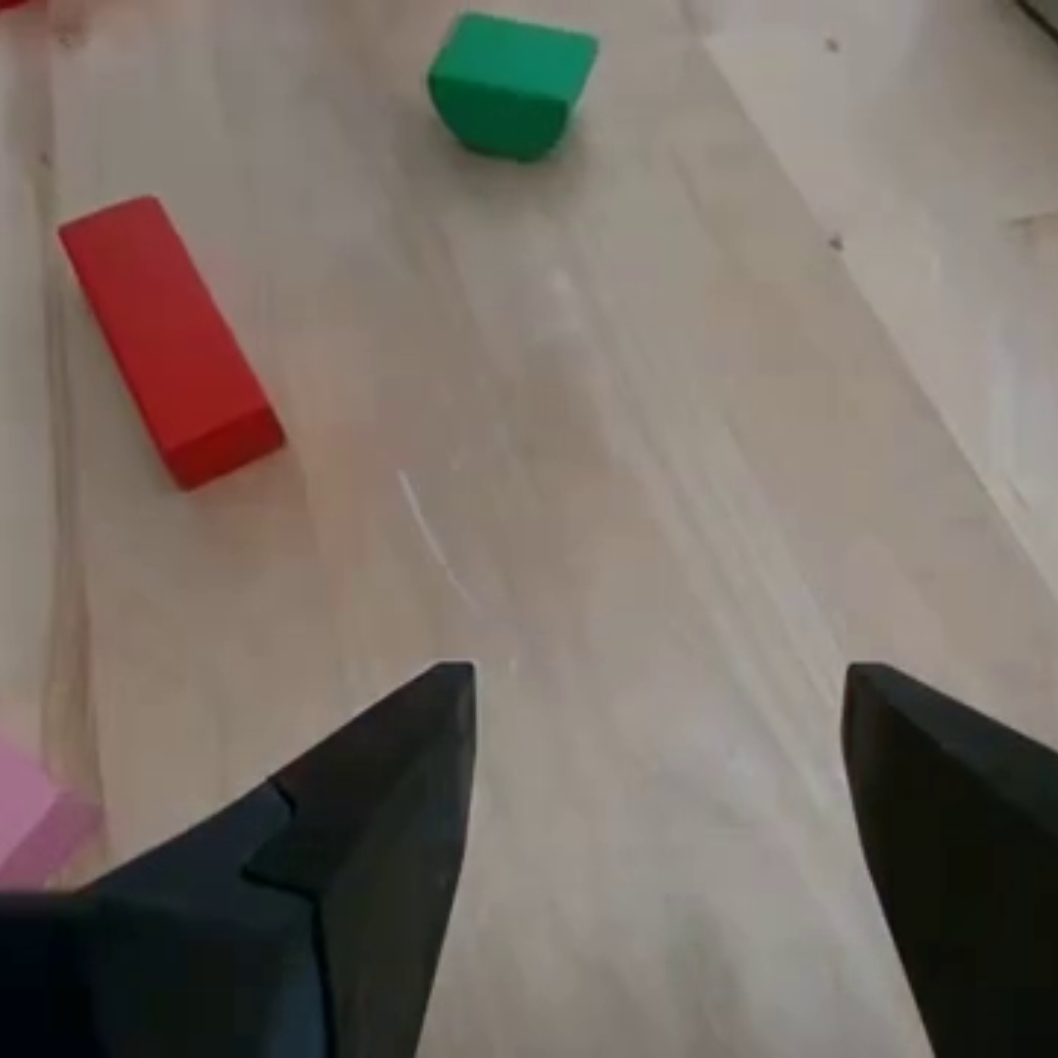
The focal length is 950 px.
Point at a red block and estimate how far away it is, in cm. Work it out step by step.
Location: (207, 412)
Edges: (118, 363), (218, 313)
Size in the image = √((218 − 118)² + (363 − 313)²) = 112 px
True size ≈ 2.3 cm
Distance = focal length × true size / size in the image = 950 × 2.3 / 112 = 19.5 cm
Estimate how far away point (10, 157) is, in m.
0.254
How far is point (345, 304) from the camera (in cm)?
22.9
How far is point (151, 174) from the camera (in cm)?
25.1
